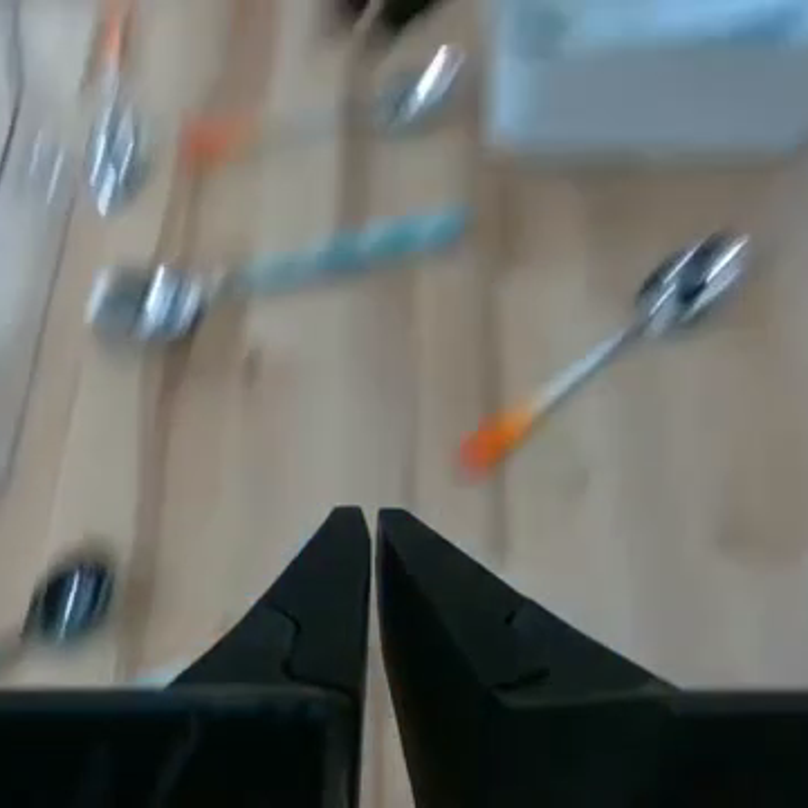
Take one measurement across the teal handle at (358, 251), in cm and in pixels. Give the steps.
Actual span ≈ 13.0 cm
Edges: (243, 288), (468, 217)
Span in the image = √((468 - 243)² + (288 - 217)²) = 236 px
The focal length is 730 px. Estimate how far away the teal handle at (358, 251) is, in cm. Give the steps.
Depth = focal length × actual span / span in the image = 730 × 13.0 / 236 = 40.2 cm
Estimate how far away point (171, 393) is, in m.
0.377
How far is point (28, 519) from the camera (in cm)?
35.7
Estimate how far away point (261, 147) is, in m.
0.442
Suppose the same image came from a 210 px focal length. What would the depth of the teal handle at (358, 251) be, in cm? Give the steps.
Depth = focal length × actual span / span in the image = 210 × 13.0 / 236 = 11.6 cm
